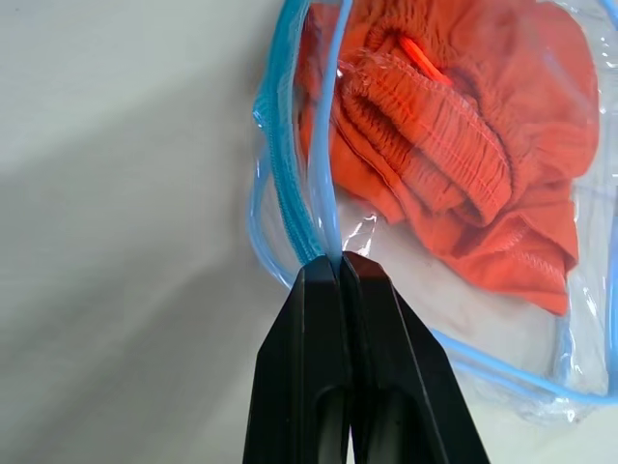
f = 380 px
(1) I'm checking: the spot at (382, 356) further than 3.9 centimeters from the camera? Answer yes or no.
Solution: yes
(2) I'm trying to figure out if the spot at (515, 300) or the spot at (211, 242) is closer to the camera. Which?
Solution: the spot at (211, 242)
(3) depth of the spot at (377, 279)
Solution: 7.7 centimeters
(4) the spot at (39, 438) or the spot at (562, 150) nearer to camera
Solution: the spot at (39, 438)
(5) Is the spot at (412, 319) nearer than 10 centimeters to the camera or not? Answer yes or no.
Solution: yes
